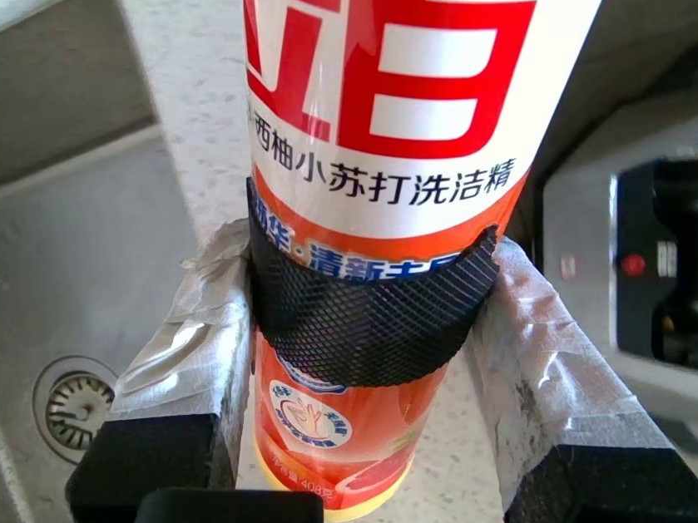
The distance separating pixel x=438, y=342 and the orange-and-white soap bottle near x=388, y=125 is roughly 5 centimetres.
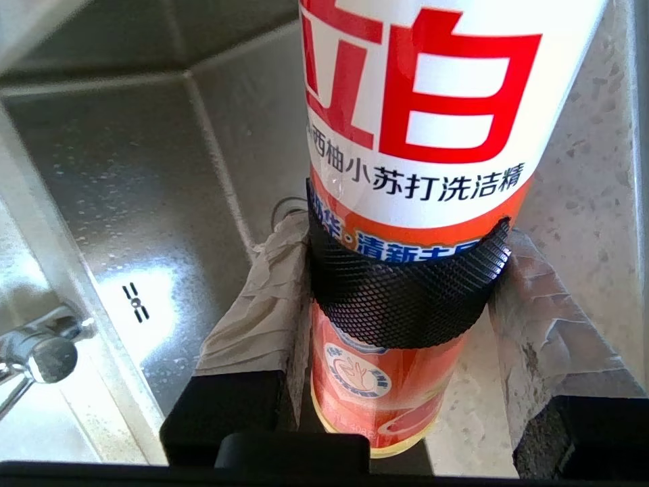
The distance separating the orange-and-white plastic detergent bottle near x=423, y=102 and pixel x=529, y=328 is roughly 6 centimetres.
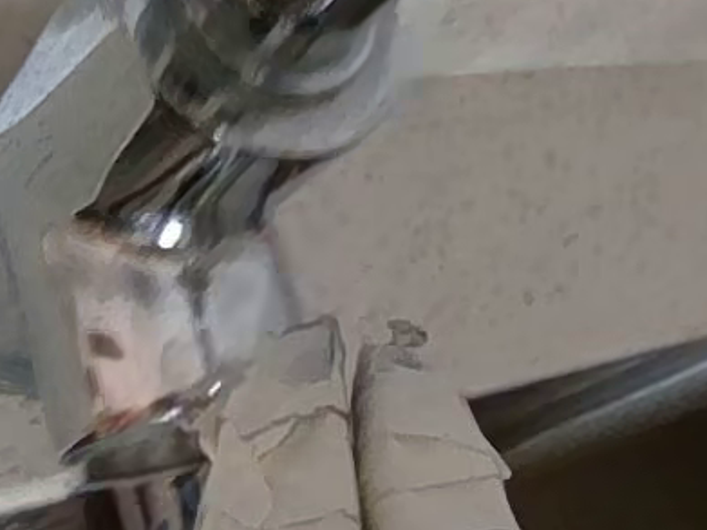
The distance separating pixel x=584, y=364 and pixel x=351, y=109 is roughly 16 centimetres.
